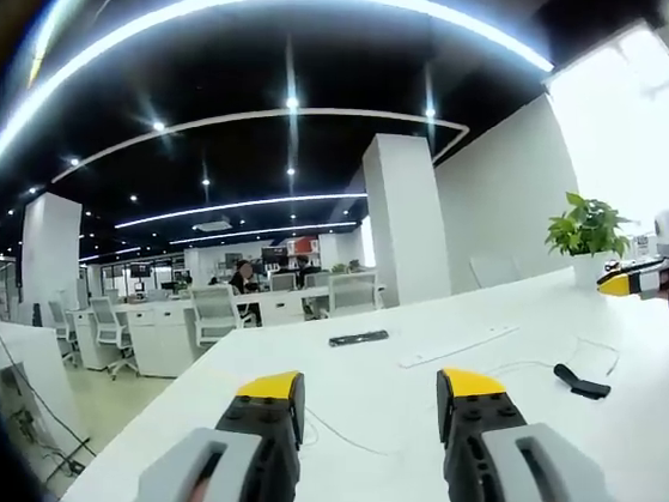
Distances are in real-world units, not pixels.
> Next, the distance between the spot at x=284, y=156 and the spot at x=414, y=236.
2.32 m
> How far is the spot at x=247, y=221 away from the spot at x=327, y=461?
5.50 m
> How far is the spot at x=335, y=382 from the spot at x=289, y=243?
4.81 m
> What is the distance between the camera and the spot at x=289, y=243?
5.09 m
